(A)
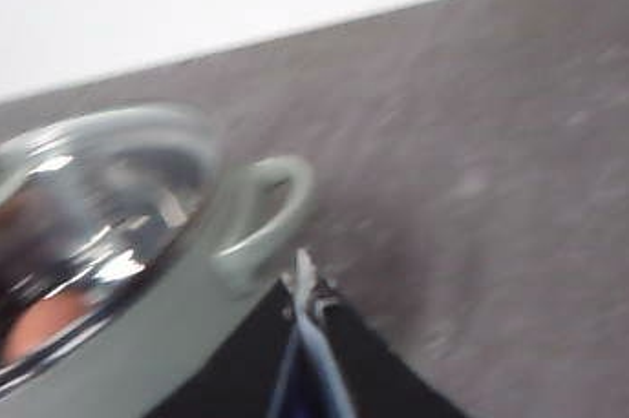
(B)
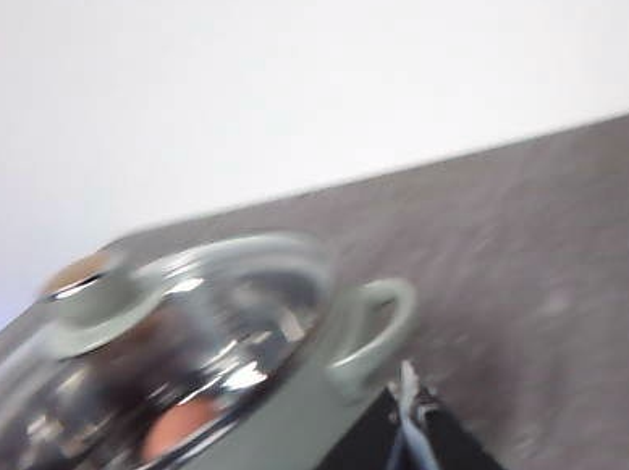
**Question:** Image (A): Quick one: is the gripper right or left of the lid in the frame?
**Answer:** right

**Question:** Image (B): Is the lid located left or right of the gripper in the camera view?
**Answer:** left

